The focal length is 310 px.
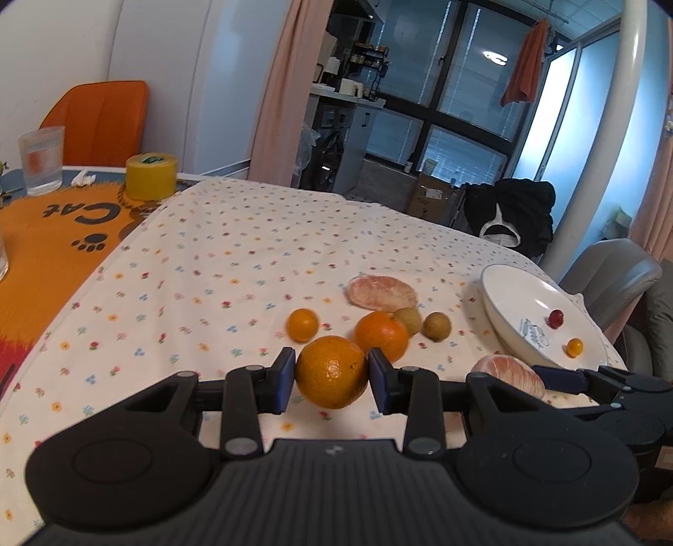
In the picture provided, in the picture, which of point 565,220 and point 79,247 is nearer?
point 79,247

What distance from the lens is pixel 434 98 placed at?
90.63 inches

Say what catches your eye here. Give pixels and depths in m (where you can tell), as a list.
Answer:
- orange chair (101, 122): 0.698 m
- grey chair (610, 277)
- orange cat mat (42, 252)
- flowered cloth (219, 261): 0.296 m
- yellow tape roll (152, 177): 0.356 m

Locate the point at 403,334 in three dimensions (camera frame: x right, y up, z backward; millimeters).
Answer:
(54, -41, -233)

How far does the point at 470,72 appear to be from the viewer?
207.7cm

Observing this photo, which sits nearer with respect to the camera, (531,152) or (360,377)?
(360,377)

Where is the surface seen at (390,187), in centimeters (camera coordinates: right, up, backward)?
(52.2, 85.2, -274.4)

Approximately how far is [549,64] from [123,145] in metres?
2.866

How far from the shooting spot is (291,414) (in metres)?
0.183

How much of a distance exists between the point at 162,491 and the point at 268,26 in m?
1.181

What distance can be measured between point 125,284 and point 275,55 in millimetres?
1062

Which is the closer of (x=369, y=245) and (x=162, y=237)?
(x=162, y=237)

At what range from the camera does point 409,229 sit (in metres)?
0.474

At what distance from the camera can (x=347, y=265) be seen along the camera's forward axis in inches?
13.56

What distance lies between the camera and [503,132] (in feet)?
7.267

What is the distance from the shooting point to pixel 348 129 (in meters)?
1.963

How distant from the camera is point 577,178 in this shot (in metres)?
1.103

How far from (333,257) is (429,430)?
0.293 meters
